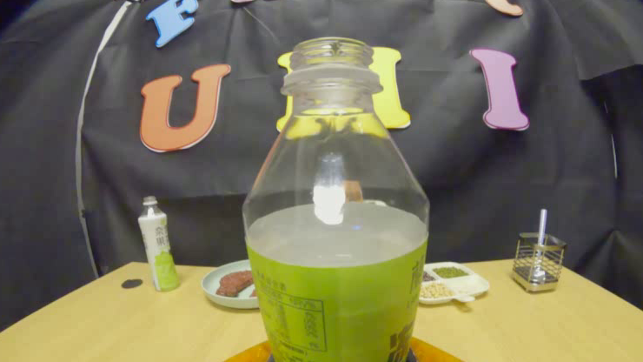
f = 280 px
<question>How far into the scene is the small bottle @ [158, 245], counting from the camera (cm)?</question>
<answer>Its depth is about 48.2 cm.</answer>
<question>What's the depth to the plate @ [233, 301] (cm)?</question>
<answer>Depth: 39.4 cm.</answer>
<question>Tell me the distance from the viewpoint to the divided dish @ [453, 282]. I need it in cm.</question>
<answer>Roughly 41.9 cm.</answer>
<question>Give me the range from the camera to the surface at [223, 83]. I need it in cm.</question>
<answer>72.4 cm.</answer>
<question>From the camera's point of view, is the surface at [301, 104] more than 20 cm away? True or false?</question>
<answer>false</answer>
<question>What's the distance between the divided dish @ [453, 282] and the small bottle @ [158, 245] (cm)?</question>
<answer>Close to 57.0 cm.</answer>
